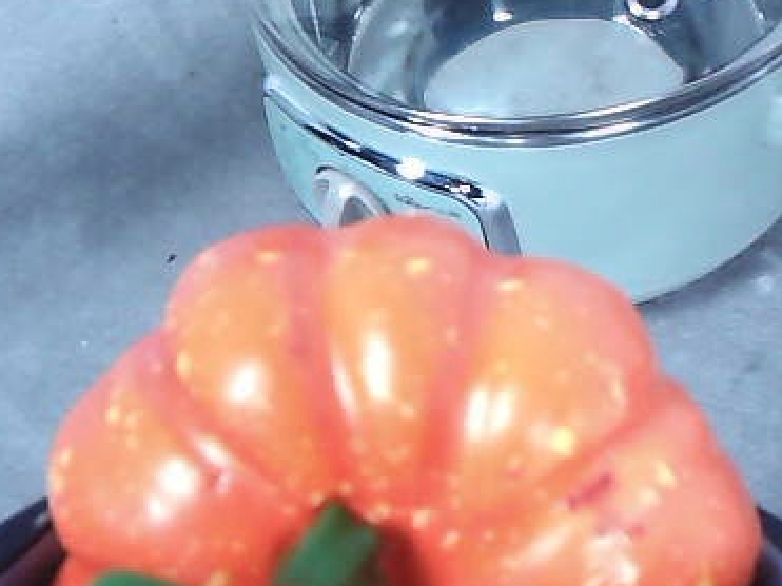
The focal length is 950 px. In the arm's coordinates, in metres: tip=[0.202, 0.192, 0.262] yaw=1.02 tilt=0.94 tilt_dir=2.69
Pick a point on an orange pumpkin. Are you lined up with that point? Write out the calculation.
Orange pumpkin: pixel (401, 525)
Where the gripper would land, going straight down: (395, 505)
Gap right in the picture ≈ 0.006 m
Gap up in the picture ≈ -0.019 m
Picture right, in the arm's axes = (cos(yaw), sin(yaw)) = (cos(1.02), sin(1.02)) = (0.523, 0.852)
Picture up, in the arm's axes = (-sin(yaw), cos(yaw)) = (-0.852, 0.523)
Move = gap right × picture right + gap up × picture up = 0.006 × (0.523, 0.852) + (-0.019) × (-0.852, 0.523) = (0.019, -0.005) m
Goal = tip + move = (0.202, 0.192) + (0.019, -0.005) = (0.221, 0.187) m
Length of the move = √(0.019² + (-0.005)²) = 0.01965 m
Lined up (within 0.02 m)? 0.01965 < 0.02, so yes
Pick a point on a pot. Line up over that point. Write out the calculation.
Pot: pixel (591, 135)
Where the gripper would land, going straight down: (395, 505)
Gap right in the picture ≈ 0.050 m
Gap up in the picture ≈ 0.168 m
Picture right, in the arm's axes = (cos(yaw), sin(yaw)) = (cos(1.02), sin(1.02)) = (0.523, 0.852)
Picture up, in the arm's axes = (-sin(yaw), cos(yaw)) = (-0.852, 0.523)
Move = gap right × picture right + gap up × picture up = 0.050 × (0.523, 0.852) + 0.168 × (-0.852, 0.523) = (-0.117, 0.130) m
Goal = tip + move = (0.202, 0.192) + (-0.117, 0.130) = (0.085, 0.322) m
Length of the move = √((-0.117)² + 0.130²) = 0.175 m
Lined up before moving (within 0.02 m)? 0.175 ≥ 0.02, so no
